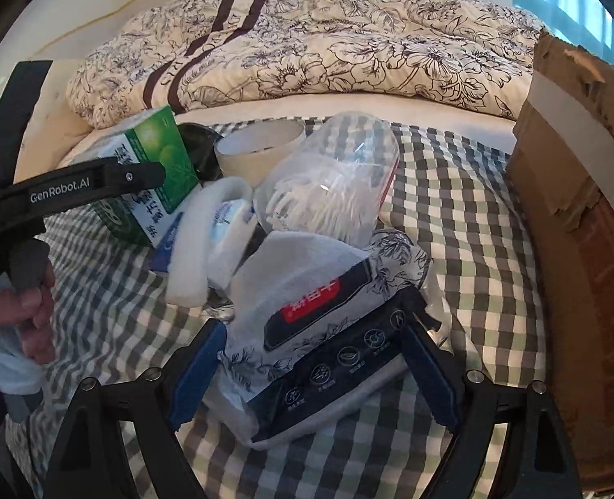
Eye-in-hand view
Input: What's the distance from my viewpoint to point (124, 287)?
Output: 16cm
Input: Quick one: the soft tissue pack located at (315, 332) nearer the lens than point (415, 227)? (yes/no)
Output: yes
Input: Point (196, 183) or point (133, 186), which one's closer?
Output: point (133, 186)
